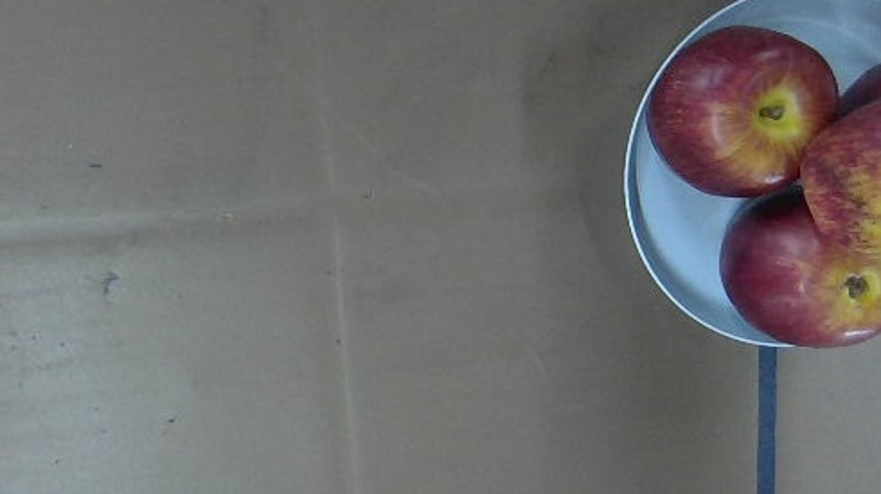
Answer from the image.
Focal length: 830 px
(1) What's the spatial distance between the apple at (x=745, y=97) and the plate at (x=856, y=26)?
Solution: 11.5 cm.
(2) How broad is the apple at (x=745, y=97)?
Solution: 7.0 cm.
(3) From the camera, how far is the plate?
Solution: 42.3 cm.
